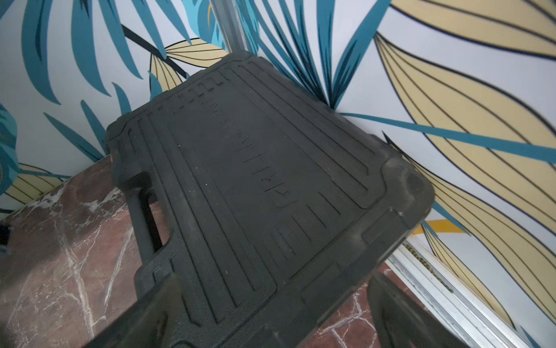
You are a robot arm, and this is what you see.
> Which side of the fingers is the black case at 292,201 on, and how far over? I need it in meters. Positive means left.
-0.017
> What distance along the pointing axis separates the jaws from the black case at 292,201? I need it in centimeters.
9.5
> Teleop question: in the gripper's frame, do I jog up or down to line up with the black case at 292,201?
down
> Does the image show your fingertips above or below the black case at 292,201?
below
